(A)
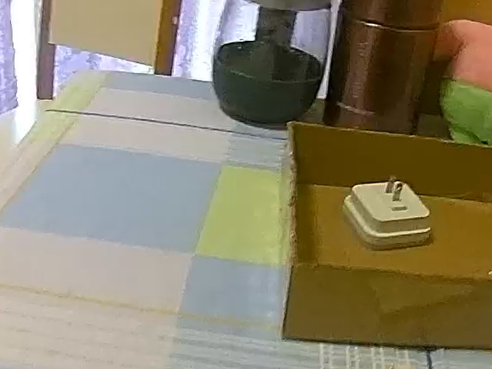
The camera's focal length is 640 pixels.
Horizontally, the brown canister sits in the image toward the right.
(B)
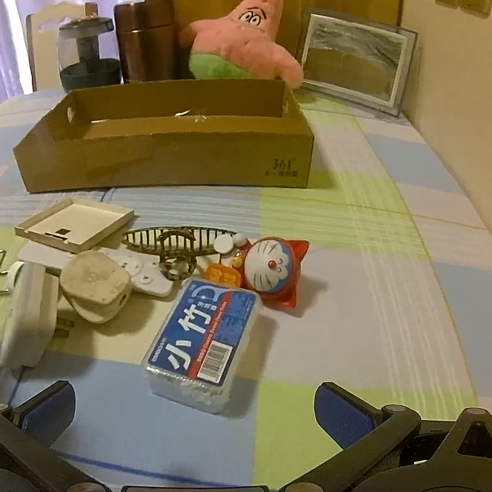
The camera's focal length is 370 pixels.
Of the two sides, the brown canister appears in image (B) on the left.
